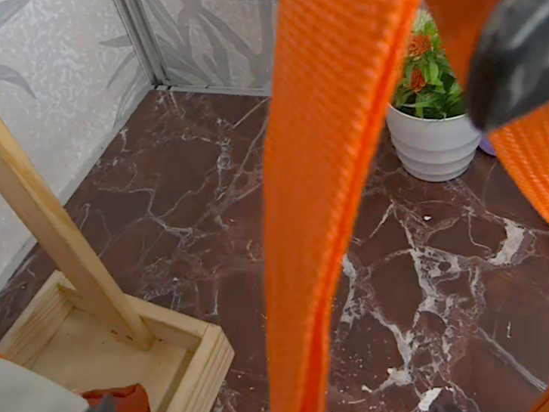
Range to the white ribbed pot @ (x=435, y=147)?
~0.600 m
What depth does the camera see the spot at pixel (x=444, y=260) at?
~0.584 m
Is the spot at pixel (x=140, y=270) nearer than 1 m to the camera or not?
Yes
